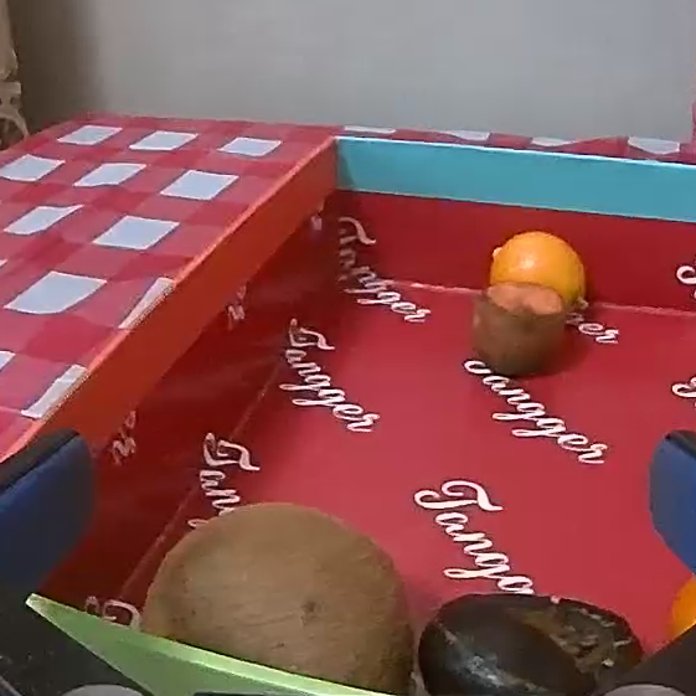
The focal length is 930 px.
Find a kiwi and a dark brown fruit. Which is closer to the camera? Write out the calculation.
Kiwi: at (267, 584), depth ≈ 15.8 cm
Dark brown fruit: at (515, 321), depth ≈ 28.7 cm
Depths: 15.8 < 28.7
Closer: kiwi
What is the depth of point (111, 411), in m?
0.206
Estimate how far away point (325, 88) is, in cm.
60.2
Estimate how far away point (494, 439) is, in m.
0.266
